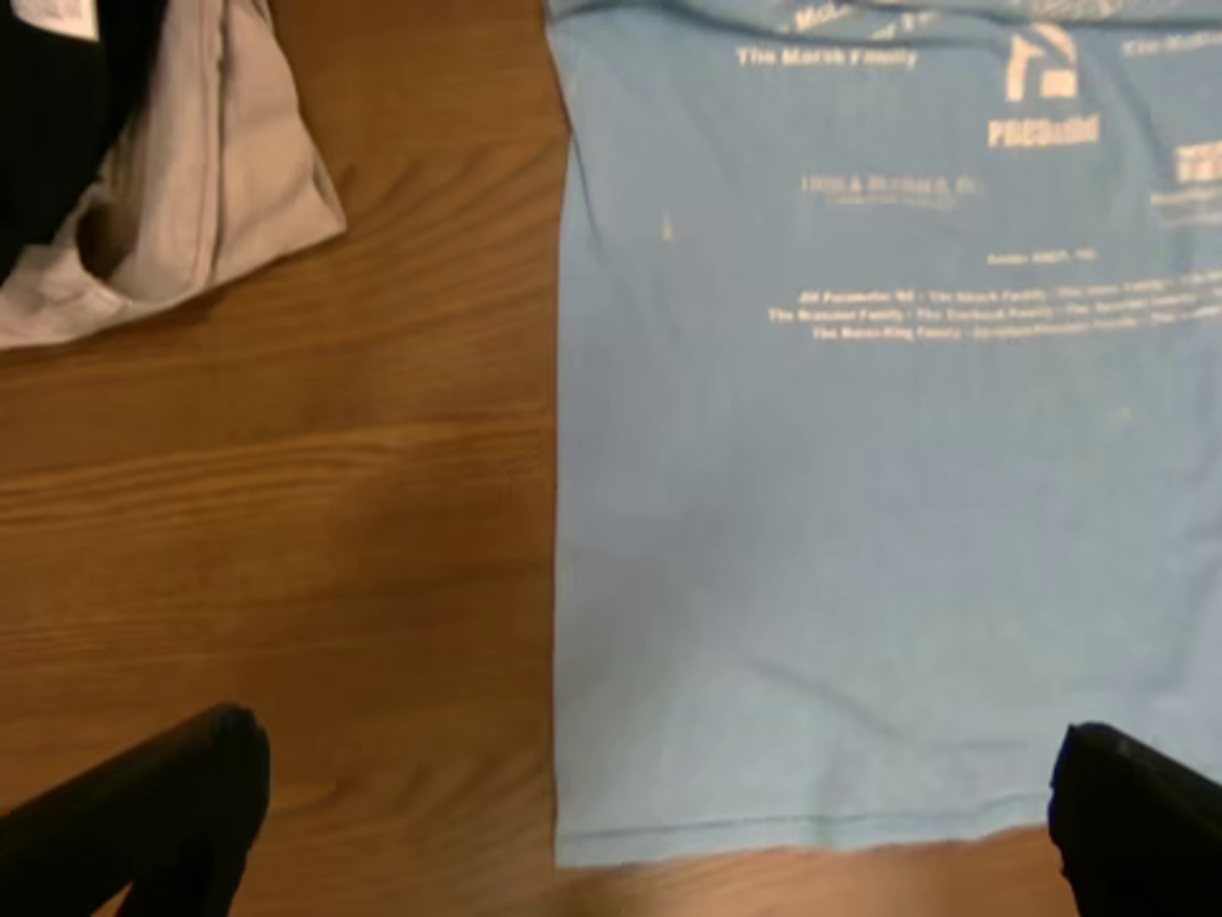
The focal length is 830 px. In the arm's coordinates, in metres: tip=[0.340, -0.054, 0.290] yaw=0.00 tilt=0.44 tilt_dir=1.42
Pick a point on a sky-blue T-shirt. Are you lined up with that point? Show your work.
Sky-blue T-shirt: pixel (1022, 255)
Going straight down, the gripper lands at: (620, 518)
Error right in the image ≈ 0.195 m
Error up in the image ≈ 0.128 m
Image right, in the arm's axes = (cos(yaw), sin(yaw)) = (cos(0.00), sin(0.00)) = (1.000, 0.000)
Image up, in the arm's axes = (-sin(yaw), cos(yaw)) = (0.000, 1.000)
Move = error right * image right + error up * image up = 0.195 * (1.000, 0.000) + 0.128 * (0.000, 1.000) = (0.195, 0.128) m
New position = tip + move = (0.340, -0.054) + (0.195, 0.128) = (0.535, 0.074) m
Length of the move = sqrt(0.195^2 + 0.128^2) = 0.233 m
Lined up (within 0.02 m)? 0.233 >= 0.02, so no
